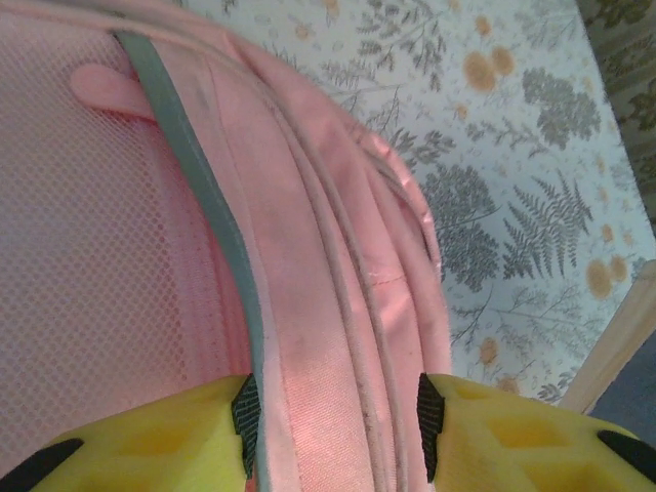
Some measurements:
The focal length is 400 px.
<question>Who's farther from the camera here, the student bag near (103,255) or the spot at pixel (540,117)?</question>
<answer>The spot at pixel (540,117).</answer>
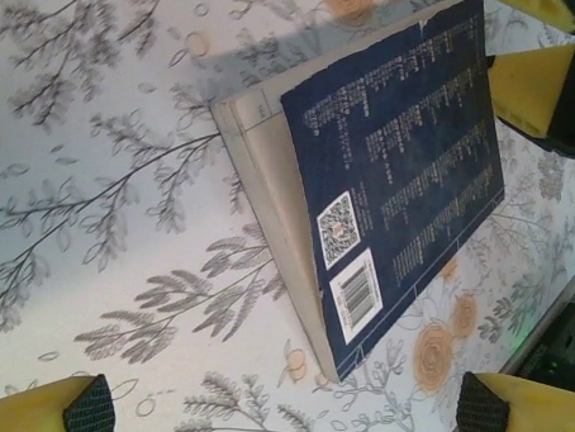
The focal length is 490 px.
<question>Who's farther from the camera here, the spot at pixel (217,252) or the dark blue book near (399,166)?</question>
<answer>The dark blue book near (399,166).</answer>
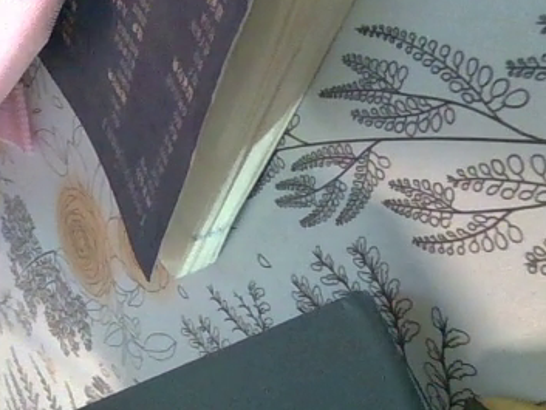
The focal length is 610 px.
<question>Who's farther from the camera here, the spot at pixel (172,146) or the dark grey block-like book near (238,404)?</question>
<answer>The spot at pixel (172,146).</answer>
